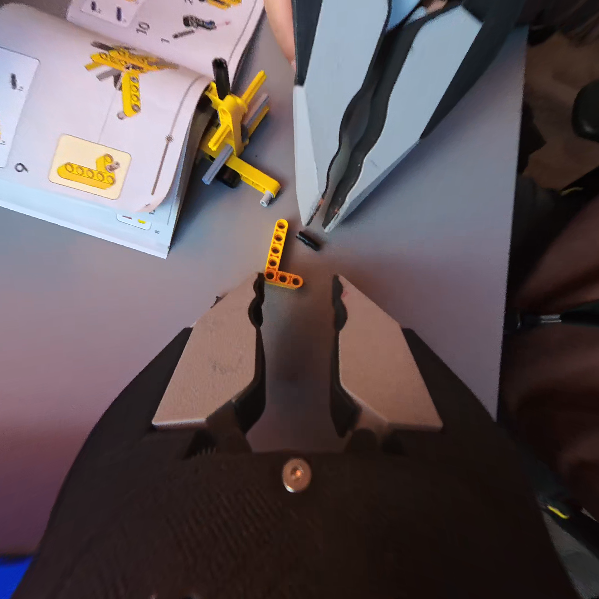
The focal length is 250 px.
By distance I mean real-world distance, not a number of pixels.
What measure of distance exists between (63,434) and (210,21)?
0.266 metres

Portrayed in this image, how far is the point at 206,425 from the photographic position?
63 millimetres

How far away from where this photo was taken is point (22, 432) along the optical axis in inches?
5.02

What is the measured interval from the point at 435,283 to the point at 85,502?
0.629ft

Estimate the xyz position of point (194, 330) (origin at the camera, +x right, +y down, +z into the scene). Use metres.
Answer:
(-0.038, 0.011, 0.092)

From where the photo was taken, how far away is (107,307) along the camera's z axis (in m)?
0.141

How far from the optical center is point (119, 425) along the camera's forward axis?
2.44 inches

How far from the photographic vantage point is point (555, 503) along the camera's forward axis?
1.145 ft

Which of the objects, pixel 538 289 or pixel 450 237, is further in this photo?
pixel 538 289

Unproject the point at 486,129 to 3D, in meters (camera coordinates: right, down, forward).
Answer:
(0.146, -0.134, 0.197)

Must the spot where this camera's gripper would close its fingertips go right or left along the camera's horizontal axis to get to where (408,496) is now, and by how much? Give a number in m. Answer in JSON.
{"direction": "right", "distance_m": 0.021}

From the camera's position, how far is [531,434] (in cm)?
26.9

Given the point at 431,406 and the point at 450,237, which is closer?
the point at 431,406

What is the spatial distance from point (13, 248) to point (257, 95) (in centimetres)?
17.2

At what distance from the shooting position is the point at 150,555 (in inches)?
1.59

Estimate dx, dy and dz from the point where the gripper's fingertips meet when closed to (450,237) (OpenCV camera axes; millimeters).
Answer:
(109, -30, 29)

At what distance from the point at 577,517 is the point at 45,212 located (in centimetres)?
66.8

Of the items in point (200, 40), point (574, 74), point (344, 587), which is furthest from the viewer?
point (574, 74)

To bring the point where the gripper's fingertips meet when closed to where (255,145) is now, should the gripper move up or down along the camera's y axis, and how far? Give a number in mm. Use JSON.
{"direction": "up", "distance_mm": 87}

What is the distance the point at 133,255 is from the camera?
5.74 inches

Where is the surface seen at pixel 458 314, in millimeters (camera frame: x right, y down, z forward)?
(110, 10, 174)

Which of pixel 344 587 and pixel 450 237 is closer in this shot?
pixel 344 587

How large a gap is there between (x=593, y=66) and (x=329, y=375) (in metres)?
2.008

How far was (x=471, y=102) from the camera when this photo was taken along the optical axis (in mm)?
198

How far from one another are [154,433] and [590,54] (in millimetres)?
2108

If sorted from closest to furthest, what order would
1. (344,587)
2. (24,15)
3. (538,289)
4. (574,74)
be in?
(344,587) < (24,15) < (538,289) < (574,74)

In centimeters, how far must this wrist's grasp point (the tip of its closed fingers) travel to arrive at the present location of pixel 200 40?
16.4
